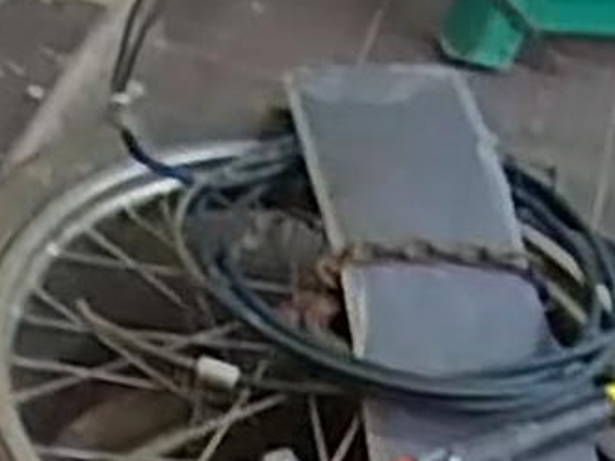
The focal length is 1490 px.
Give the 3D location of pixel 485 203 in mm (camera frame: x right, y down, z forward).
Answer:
(125, -19, 1073)

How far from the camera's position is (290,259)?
3.511 feet

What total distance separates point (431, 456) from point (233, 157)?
0.321 meters

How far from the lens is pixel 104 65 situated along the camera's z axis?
143.0 centimetres

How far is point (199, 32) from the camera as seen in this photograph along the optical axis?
1.450 m

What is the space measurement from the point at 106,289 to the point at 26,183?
94 millimetres

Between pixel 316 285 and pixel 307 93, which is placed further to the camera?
pixel 307 93

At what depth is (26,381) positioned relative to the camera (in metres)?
0.974

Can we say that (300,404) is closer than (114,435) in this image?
Yes

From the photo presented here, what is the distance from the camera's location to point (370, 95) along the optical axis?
3.765ft

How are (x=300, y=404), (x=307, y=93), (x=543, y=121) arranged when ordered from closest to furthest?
(x=300, y=404) → (x=307, y=93) → (x=543, y=121)

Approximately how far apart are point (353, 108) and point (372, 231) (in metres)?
0.145

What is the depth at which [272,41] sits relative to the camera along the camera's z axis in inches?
57.94

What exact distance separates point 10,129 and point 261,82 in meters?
0.271

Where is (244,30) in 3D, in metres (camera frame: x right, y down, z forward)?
(-0.062, -0.198, 1.472)

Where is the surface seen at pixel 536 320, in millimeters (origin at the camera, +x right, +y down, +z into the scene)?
(147, 58, 999)

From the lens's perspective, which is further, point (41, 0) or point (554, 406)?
point (41, 0)

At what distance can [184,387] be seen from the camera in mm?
993

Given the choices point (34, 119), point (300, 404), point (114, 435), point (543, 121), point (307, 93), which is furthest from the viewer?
point (543, 121)

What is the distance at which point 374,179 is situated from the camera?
1.048 metres

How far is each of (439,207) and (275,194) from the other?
0.416ft

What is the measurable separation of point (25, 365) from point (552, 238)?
381 millimetres

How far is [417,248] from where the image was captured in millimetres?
995
